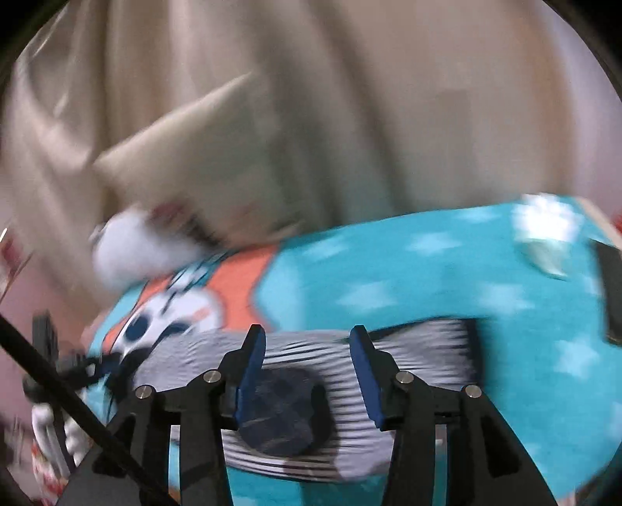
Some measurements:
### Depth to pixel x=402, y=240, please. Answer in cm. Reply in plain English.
The distance between the lens and pixel x=402, y=240 is 31.3 cm.

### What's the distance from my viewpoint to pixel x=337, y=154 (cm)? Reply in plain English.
From the lens, pixel x=337, y=154 is about 31.3 cm away.

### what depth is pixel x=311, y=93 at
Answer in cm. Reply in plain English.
The estimated depth of pixel x=311, y=93 from the camera is 24.8 cm.

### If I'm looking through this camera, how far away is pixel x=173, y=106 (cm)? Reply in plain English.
The depth of pixel x=173, y=106 is 36.0 cm.

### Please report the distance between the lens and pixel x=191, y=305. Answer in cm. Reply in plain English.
The distance from the camera to pixel x=191, y=305 is 38.8 cm.

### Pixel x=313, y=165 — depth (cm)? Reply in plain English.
The scene depth at pixel x=313, y=165 is 33.7 cm.

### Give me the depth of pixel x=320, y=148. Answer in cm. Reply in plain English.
The distance from the camera to pixel x=320, y=148 is 31.5 cm.

